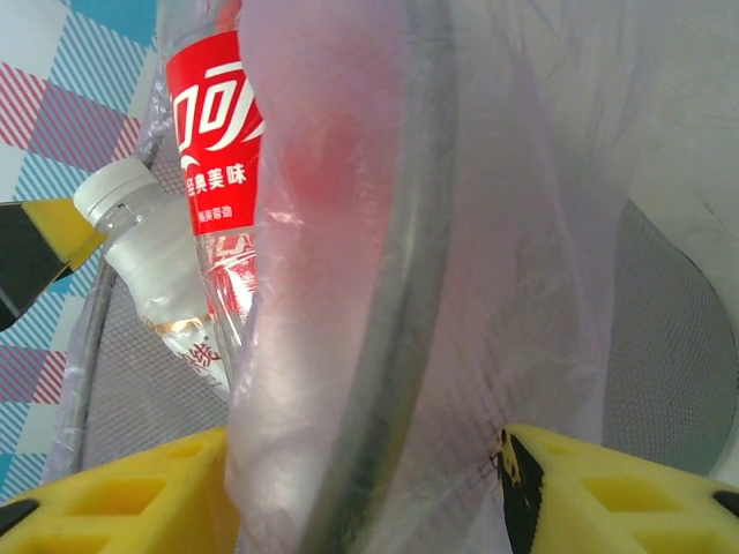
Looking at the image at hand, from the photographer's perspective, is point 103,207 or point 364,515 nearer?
point 364,515

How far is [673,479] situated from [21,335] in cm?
73.3

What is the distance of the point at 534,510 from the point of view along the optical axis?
0.244 ft

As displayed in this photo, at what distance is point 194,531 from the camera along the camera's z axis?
0.068 metres

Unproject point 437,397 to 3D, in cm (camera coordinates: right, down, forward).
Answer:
(1.4, 2.3, 8.8)

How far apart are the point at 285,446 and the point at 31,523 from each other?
3.5cm

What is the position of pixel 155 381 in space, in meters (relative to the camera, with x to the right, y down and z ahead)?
(-0.110, 0.054, 0.237)

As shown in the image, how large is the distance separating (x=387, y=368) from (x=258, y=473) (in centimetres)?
2.9

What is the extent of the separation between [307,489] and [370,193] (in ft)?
0.178

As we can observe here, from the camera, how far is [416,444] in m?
0.085

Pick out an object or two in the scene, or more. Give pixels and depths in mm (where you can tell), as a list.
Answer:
- white-capped bottle (139, 231): 219 mm
- red-labelled bottle (214, 126)

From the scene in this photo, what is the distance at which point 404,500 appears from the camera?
0.277ft

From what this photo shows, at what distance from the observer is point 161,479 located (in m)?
0.070

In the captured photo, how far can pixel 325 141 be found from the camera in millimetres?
90

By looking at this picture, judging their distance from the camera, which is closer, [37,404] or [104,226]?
[104,226]

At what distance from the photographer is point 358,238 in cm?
8.6

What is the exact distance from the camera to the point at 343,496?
0.253 ft

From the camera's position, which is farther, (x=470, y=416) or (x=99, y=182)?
(x=99, y=182)
